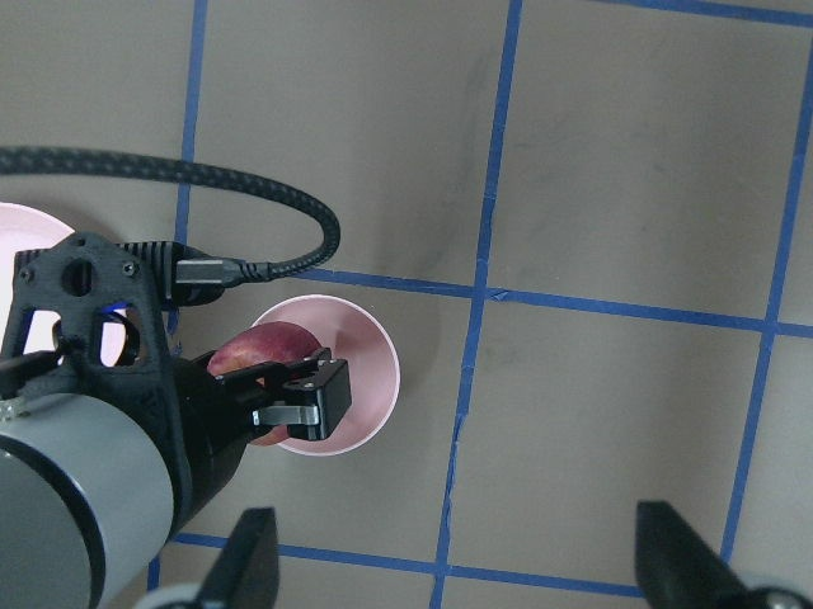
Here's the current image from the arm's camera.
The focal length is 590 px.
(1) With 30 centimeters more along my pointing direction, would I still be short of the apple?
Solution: Nope.
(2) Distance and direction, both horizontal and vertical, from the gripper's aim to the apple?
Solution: Left by 9.8 centimeters and up by 1.4 centimeters.
